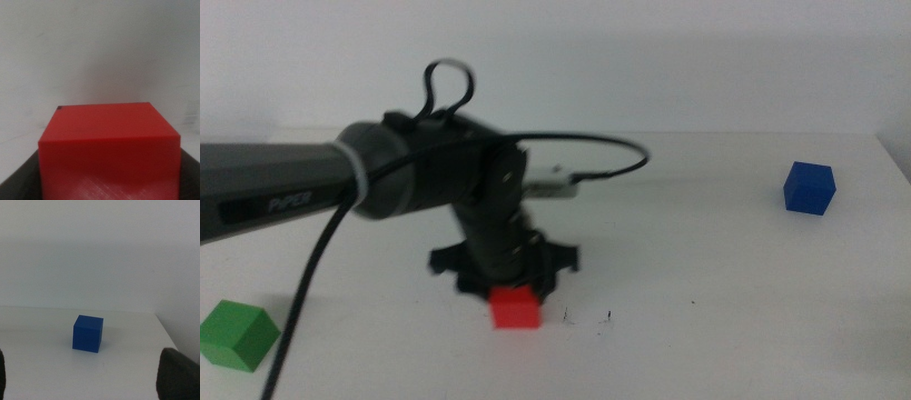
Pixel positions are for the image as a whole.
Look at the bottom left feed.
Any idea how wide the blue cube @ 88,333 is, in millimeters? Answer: I'd put it at 54 millimeters.
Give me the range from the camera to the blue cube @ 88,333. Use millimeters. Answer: Close to 461 millimeters.
